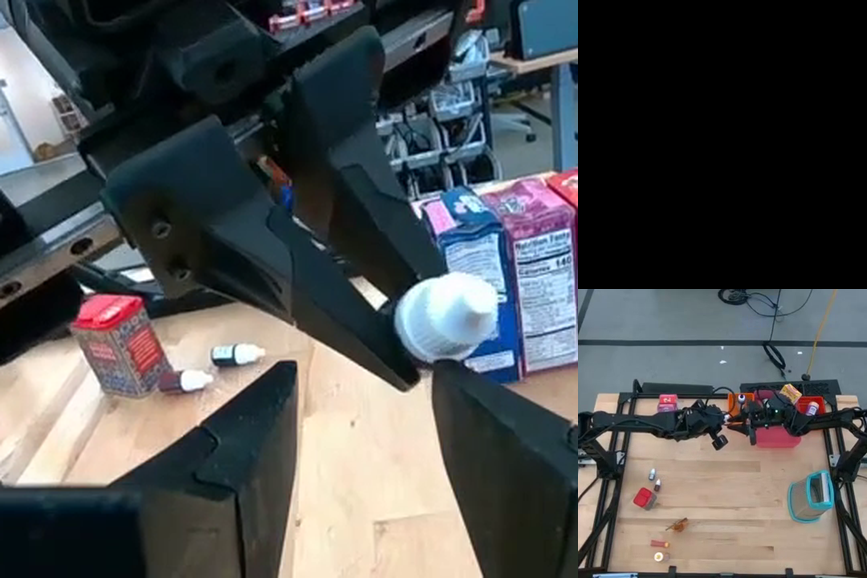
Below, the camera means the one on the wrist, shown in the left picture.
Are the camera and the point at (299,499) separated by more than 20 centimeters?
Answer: Yep
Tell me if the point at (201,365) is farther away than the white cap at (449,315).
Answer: Yep
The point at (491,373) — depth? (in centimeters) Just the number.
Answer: 35
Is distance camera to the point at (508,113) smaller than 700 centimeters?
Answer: Yep
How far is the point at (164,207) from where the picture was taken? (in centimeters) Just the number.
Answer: 12
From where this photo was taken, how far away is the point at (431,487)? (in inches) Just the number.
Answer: 12
